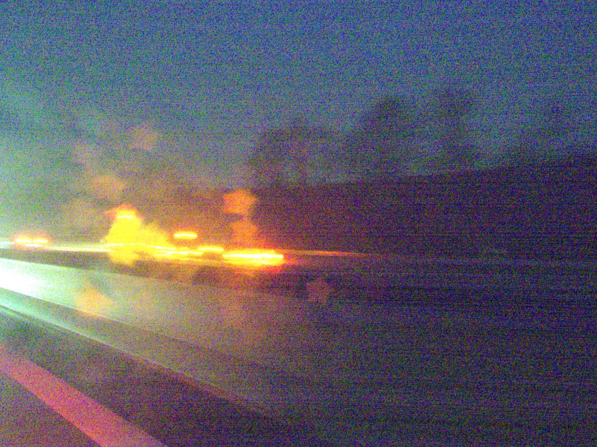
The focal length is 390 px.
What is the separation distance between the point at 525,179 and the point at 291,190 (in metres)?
22.4

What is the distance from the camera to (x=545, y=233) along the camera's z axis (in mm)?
26532

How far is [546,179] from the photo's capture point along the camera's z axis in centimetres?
3071

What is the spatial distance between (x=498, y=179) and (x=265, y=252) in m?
20.3

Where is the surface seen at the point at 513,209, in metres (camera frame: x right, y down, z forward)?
(14.96, -0.96, 28.42)

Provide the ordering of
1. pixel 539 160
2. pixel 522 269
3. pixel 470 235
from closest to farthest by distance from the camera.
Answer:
pixel 522 269 < pixel 470 235 < pixel 539 160

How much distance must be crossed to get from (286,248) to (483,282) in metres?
22.3

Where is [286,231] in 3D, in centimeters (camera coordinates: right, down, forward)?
(-125, 77, 4001)

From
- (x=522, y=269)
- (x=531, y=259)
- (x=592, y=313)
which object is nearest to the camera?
(x=592, y=313)

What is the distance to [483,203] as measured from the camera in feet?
101

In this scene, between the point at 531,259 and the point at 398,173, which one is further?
the point at 398,173

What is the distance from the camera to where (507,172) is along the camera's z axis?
3205cm

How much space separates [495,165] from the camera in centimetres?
3238

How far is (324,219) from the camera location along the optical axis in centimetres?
3800

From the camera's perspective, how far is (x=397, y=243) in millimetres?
30926

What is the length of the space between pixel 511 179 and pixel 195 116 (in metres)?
35.1

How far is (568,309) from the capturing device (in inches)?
148

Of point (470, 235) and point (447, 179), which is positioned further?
point (447, 179)

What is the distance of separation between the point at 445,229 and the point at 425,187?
634 cm

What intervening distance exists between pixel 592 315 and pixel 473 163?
108 ft

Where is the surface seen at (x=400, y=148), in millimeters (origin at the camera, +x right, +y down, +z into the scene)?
(9178, -6635, 36060)

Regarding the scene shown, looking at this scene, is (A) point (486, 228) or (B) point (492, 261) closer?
(B) point (492, 261)

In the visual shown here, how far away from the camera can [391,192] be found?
37.4 meters
